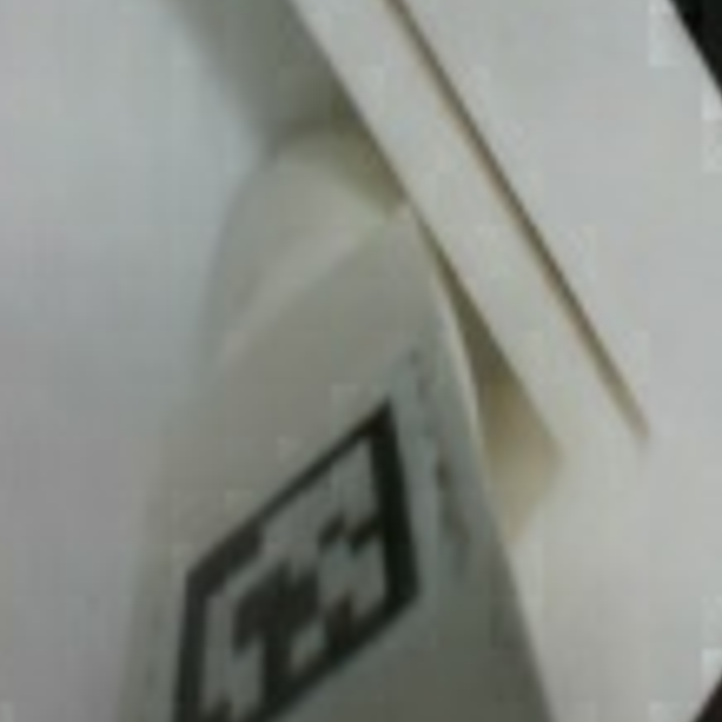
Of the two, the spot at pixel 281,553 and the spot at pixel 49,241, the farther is the spot at pixel 49,241.
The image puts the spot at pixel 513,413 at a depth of 0.127 m.
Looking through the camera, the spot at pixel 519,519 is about 0.127 m away.
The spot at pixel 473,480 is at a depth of 0.081 m.
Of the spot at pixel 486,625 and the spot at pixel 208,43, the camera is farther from the spot at pixel 208,43.
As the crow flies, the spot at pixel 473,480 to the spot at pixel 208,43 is 0.069 m.
